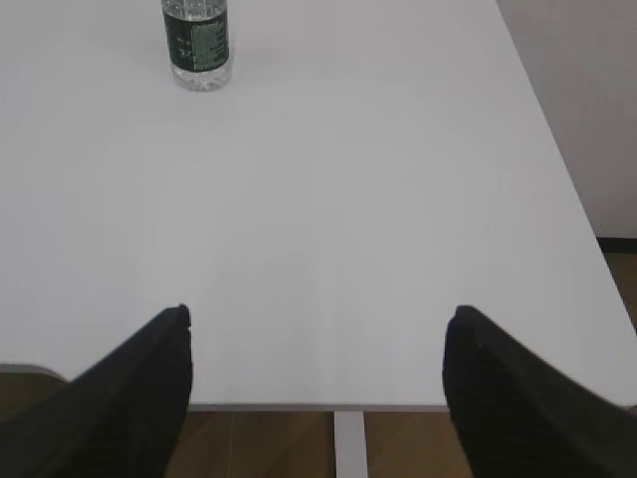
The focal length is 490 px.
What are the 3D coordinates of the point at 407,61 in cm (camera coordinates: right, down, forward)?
(9.9, -18.2, 55.9)

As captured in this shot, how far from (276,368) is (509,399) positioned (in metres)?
0.27

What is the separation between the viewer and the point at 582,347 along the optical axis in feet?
1.21

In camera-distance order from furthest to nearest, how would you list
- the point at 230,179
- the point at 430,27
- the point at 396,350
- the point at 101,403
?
the point at 430,27, the point at 230,179, the point at 396,350, the point at 101,403

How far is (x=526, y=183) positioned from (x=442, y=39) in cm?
23.0

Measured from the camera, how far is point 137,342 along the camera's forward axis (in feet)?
0.32

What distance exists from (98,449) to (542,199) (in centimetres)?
45.2

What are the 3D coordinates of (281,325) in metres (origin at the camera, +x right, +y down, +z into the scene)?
(-0.028, 0.076, 0.353)

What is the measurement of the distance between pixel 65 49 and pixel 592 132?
0.89 meters

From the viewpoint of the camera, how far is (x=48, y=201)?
0.39 meters

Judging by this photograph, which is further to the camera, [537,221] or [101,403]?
[537,221]

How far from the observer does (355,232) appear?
16.10 inches

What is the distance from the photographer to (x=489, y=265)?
0.40 meters

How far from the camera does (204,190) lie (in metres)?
0.42

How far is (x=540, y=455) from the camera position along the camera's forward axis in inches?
3.04

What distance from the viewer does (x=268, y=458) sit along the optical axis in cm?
91.9

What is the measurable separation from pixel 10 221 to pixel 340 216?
259 millimetres

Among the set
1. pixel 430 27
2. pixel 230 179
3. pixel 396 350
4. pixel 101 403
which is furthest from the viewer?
pixel 430 27

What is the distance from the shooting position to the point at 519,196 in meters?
0.45

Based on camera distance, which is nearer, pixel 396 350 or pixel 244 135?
pixel 396 350

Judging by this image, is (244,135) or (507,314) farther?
(244,135)

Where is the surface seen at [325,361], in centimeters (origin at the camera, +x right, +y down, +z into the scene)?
(0.4, 9.9, 34.0)

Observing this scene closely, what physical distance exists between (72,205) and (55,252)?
0.04 m
